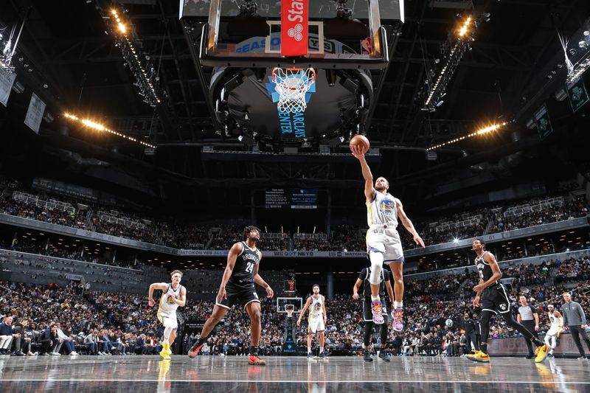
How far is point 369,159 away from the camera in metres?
25.5

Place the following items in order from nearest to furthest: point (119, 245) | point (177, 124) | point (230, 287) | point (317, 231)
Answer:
point (230, 287)
point (177, 124)
point (119, 245)
point (317, 231)

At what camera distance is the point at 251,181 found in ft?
104

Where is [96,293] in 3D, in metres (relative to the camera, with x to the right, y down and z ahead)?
(-14.80, 7.25, 27.92)

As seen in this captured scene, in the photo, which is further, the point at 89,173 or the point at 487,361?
the point at 89,173

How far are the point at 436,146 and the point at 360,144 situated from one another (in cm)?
2306

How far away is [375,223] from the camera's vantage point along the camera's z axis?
229 inches

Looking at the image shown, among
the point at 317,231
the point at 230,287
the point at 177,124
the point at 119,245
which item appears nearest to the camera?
the point at 230,287

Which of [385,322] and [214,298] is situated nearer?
[385,322]

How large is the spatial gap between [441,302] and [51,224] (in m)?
30.1

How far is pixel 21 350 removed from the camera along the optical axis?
39.8 feet

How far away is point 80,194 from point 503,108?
114 ft

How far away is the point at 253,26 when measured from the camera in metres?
7.87

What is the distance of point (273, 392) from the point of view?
94.8 inches

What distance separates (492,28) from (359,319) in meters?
20.5

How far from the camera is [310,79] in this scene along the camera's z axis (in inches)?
438

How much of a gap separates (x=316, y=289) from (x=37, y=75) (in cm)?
2036

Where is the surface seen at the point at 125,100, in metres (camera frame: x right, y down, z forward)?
(-11.62, -6.58, 25.73)

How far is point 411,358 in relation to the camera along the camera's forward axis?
10.9 meters

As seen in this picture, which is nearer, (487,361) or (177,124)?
(487,361)

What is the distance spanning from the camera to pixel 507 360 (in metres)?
8.12

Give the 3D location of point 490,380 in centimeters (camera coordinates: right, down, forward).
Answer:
(165, 155, 317)

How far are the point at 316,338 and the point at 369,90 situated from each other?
1571 cm
